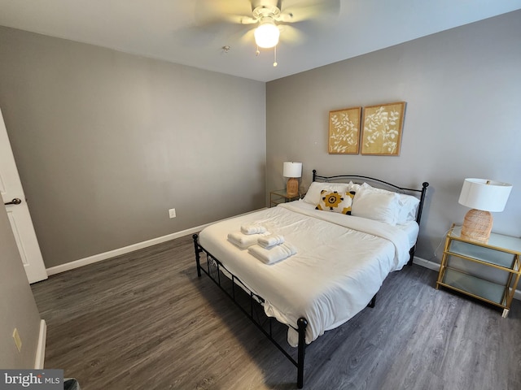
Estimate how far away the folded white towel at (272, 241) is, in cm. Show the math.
Endpoints: (257, 244), (284, 238)
Physical size ≈ 23.8 cm
Apparent size = √((284 − 257)² + (244 − 238)²) = 28 px
Focal length ≈ 210 px
Distance = focal length × physical size / apparent size = 210 × 23.8 / 28 = 178.5 cm
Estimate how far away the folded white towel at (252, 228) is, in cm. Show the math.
Endpoints: (240, 229), (266, 229)
Physical size ≈ 26.1 cm
Apparent size = 266 − 240 = 26 px
Distance = focal length × physical size / apparent size = 210 × 26.1 / 26 = 210.8 cm
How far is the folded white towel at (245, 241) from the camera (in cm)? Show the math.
Endpoints: (227, 239), (257, 242)
Physical size ≈ 28.7 cm
Apparent size = √((257 − 227)² + (242 − 239)²) = 30 px
Distance = focal length × physical size / apparent size = 210 × 28.7 / 30 = 200.9 cm
